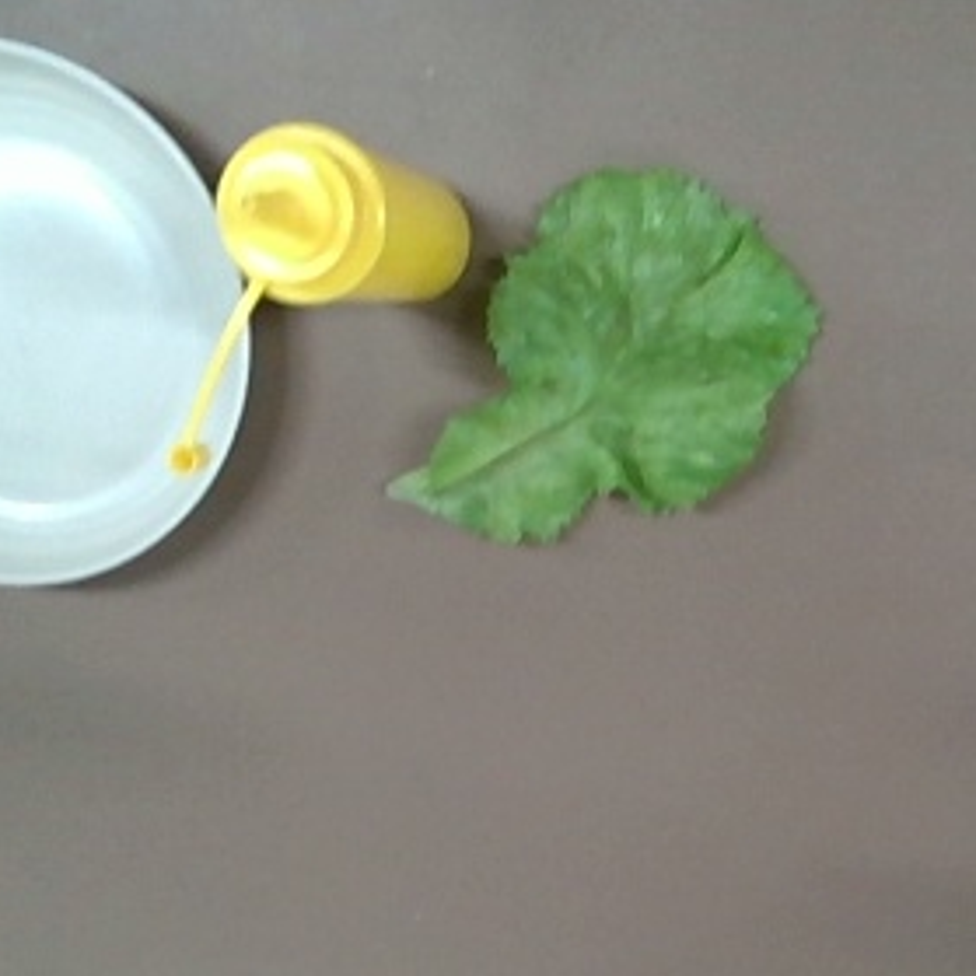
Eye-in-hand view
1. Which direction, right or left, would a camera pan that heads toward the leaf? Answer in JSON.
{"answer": "right"}
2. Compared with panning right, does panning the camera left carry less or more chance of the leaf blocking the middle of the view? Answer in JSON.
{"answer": "less"}
